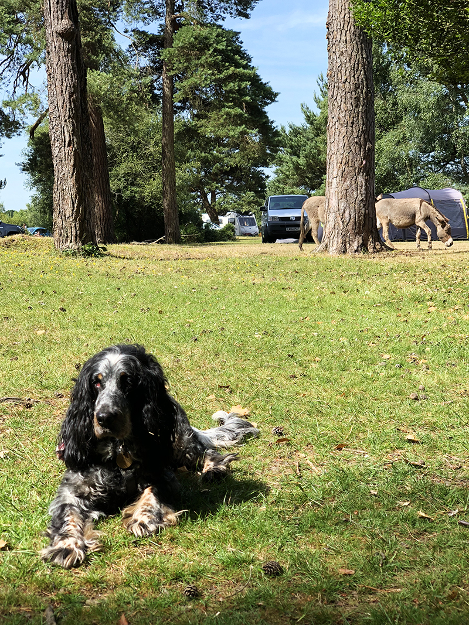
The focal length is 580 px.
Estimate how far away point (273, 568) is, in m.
2.729
